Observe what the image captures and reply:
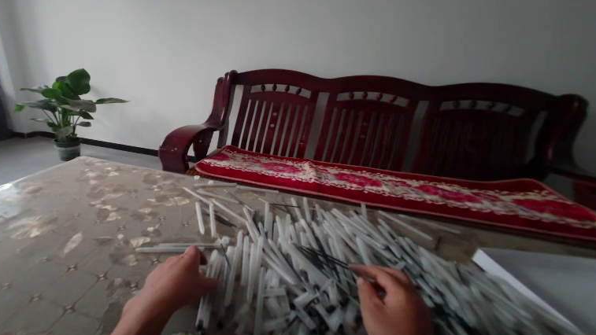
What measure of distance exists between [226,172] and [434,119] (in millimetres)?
1158

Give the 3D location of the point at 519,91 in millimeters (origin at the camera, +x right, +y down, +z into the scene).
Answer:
(1032, -504, 1418)

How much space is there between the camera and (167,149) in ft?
3.070

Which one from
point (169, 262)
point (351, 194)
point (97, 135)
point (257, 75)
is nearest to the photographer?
point (169, 262)

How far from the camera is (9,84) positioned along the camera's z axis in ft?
4.765

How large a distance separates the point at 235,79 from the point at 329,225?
116.7cm

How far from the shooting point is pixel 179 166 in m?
0.974

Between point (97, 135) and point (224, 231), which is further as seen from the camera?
point (97, 135)

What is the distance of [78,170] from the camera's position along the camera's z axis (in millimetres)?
627

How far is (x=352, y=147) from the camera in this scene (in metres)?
1.504

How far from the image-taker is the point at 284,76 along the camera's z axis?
1.320m

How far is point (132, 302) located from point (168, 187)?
1.371 feet

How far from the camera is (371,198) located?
1.058 meters

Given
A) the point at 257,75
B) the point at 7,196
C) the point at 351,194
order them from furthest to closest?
the point at 257,75 → the point at 351,194 → the point at 7,196

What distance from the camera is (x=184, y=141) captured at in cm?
97.1

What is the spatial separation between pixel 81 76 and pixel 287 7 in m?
1.582

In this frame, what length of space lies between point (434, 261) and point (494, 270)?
10.3 cm

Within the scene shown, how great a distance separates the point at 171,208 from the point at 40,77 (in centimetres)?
215.9

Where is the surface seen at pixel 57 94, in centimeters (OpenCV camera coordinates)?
(-151.3, -59.0, 119.1)

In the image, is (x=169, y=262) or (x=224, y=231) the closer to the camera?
(x=169, y=262)

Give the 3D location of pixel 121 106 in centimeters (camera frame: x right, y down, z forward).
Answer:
(-126.7, -56.9, 150.3)

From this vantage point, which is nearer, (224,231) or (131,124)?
(224,231)

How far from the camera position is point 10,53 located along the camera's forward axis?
130.6cm
